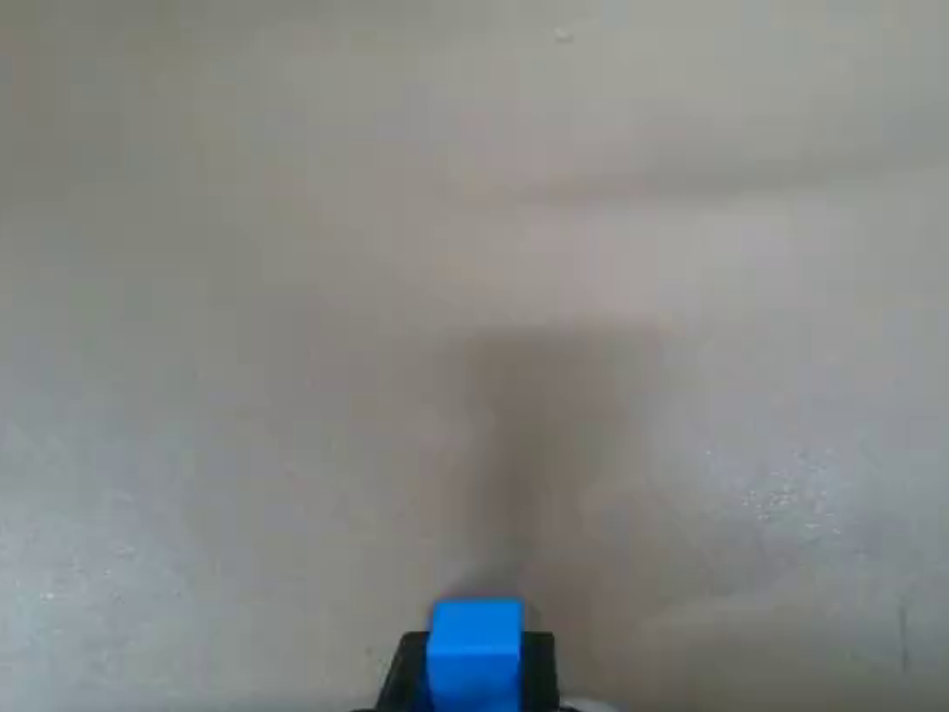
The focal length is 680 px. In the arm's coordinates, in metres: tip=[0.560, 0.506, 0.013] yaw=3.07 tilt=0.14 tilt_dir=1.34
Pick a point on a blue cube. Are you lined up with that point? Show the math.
Blue cube: pixel (476, 651)
Spot straight below the gripper: (482, 661)
Error right in the image ≈ 0.001 m
Error up in the image ≈ 0.015 m
Image right, in the arm's axes = (cos(yaw), sin(yaw)) = (cos(3.07), sin(3.07)) = (-0.997, 0.072)
Image up, in the arm's axes = (-sin(yaw), cos(yaw)) = (-0.072, -0.997)
Move = error right · image right + error up · image up = 0.001 · (-0.997, 0.072) + 0.015 · (-0.072, -0.997) = (-0.002, -0.015) m
New position = tip + move = (0.560, 0.506) + (-0.002, -0.015) = (0.558, 0.491) m
Length of the move = √((-0.002)² + (-0.015)²) = 0.015 m
Lined up (within 0.02 m)? 0.015 < 0.02, so yes
